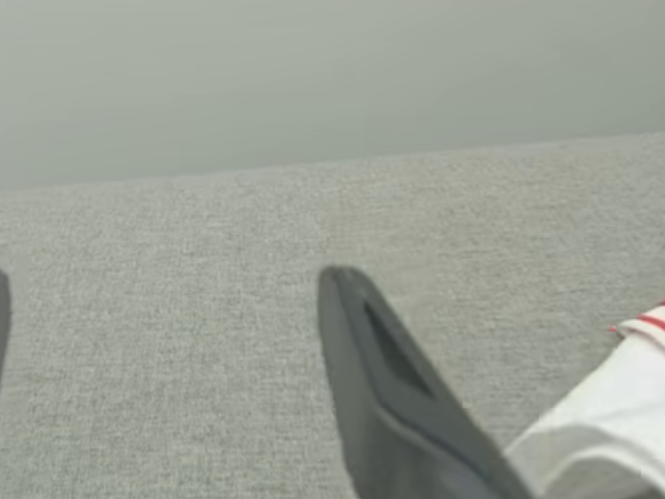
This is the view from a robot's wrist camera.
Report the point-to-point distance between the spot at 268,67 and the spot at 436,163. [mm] 257 millimeters
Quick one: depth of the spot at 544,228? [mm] 323 millimeters
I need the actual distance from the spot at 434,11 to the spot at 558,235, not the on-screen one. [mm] 319 millimeters
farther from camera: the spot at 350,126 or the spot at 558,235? the spot at 350,126
